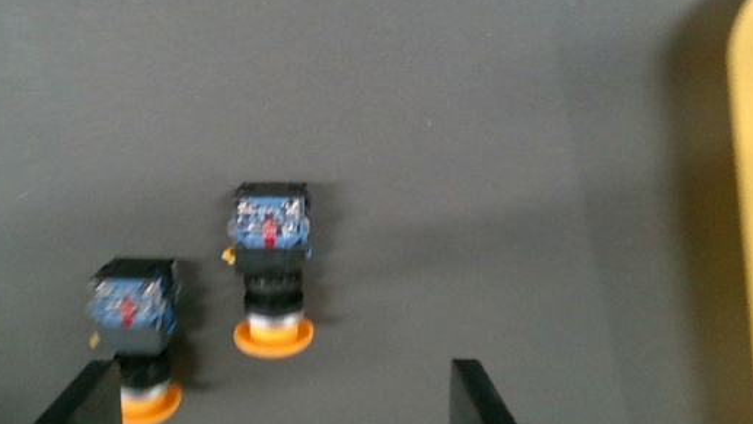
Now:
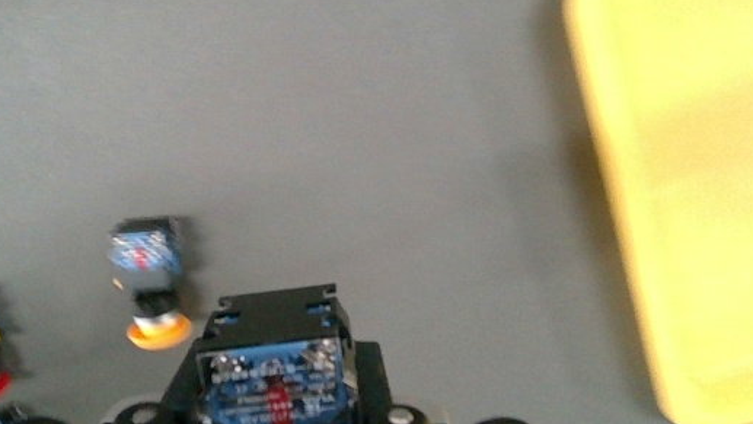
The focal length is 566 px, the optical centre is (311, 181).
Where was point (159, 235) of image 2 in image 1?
[155, 283]
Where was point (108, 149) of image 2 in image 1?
[100, 167]
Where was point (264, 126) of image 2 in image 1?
[304, 156]
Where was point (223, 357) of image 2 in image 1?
moved
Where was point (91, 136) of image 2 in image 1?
[79, 148]
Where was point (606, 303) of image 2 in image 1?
[705, 413]
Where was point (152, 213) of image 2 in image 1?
[150, 250]
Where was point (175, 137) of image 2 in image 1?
[188, 160]
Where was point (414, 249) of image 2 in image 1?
[474, 327]
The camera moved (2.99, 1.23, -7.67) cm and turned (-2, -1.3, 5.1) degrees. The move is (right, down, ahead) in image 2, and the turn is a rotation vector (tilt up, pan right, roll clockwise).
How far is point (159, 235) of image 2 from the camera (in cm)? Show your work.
Match in image 1: (155, 283)
Lens distortion: small
Without the rotation = (155, 283) rotated by (2, 1.3, -5.1) degrees = (178, 275)
Shift in y = 275 - 235 = 40 px
Pixels from centre = 275 - 181 = 94 px
Depth = (focal length · move down - pixels from centre · move ahead) / shift = (566 · 1.23 - 94 · (-7.67)) / 40 = (696.18 - (-720.98)) / 40 = 1417.16 / 40 = 35.4 cm
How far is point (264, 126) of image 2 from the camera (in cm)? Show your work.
Match in image 1: (304, 156)
Lens distortion: small
Without the rotation = (304, 156) rotated by (2, 1.3, -5.1) degrees = (314, 136)
Shift in x = 314 - 264 = 50 px
Pixels from centre = 314 - 311 = 3 px
Depth = (focal length · move right - pixels from centre · move ahead) / shift = (566 · 2.99 - 3 · (-7.67)) / 50 = (1692.34 - (-23.01)) / 50 = 1715.35 / 50 = 34.3 cm
